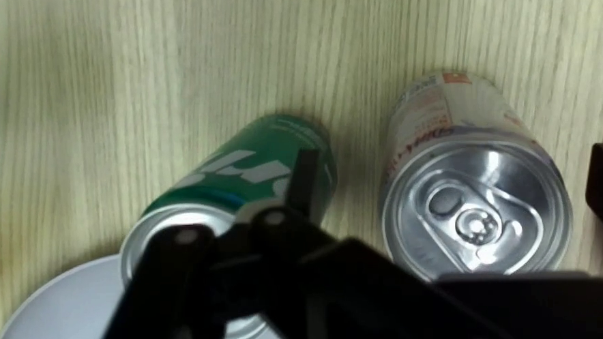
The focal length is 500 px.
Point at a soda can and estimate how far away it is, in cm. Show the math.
Location: (476, 208)
Endpoints: (383, 180), (555, 165)
Size in pixels = √((555 − 383)² + (180 − 165)²) = 173 px
Real size ≈ 5.0 cm
Depth = focal length × real size / size in pixels = 500 × 5.0 / 173 = 14.5 cm
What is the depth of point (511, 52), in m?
0.238
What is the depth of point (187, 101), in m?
0.259
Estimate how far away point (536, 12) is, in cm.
23.3
